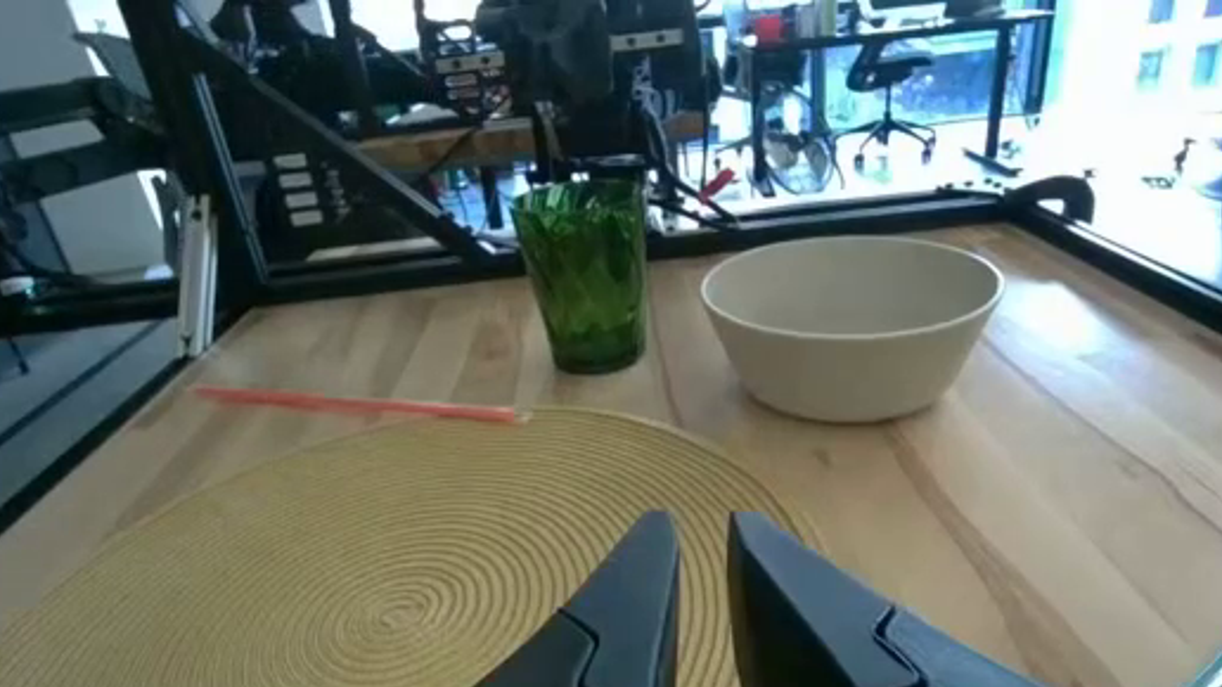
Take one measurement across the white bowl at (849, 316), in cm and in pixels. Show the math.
True size ≈ 13.5 cm
Edges: (716, 329), (981, 329)
Size in pixels = 981 − 716 = 265 px
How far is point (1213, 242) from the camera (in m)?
2.91
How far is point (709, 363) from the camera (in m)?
0.52
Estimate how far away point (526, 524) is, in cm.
37.3
